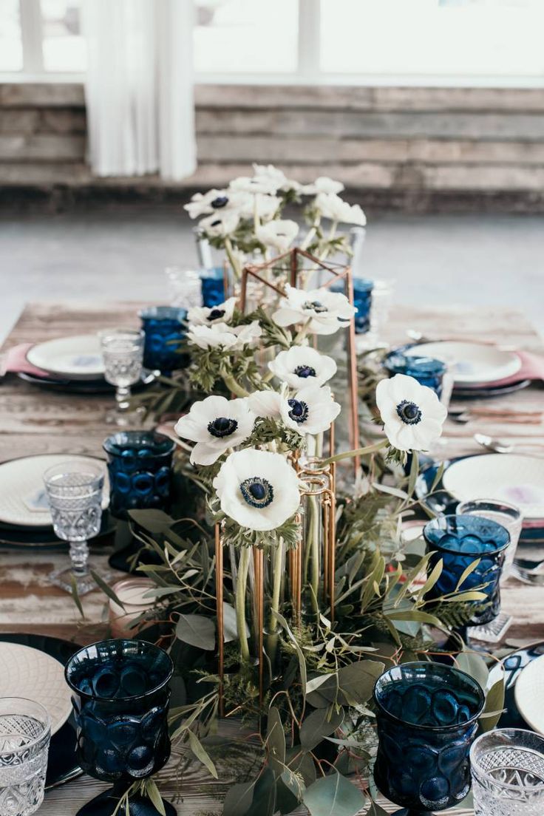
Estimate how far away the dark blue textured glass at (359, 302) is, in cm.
197.4
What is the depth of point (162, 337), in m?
1.758
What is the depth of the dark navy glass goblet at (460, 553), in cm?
96.7
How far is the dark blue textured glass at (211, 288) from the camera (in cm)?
199.9
